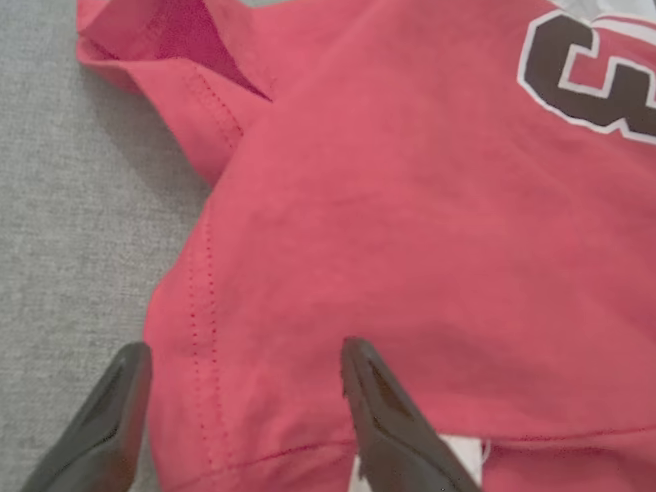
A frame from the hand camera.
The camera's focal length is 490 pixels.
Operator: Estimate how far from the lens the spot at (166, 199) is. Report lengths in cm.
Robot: The depth is 14.5 cm.
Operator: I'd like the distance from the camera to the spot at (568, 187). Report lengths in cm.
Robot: It's 18.8 cm away.
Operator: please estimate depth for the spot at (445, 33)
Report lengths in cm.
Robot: Roughly 18.6 cm.
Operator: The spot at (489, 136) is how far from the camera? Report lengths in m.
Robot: About 0.181 m.
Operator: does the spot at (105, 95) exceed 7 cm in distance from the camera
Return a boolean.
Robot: true
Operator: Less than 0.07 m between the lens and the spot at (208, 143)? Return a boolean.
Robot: false
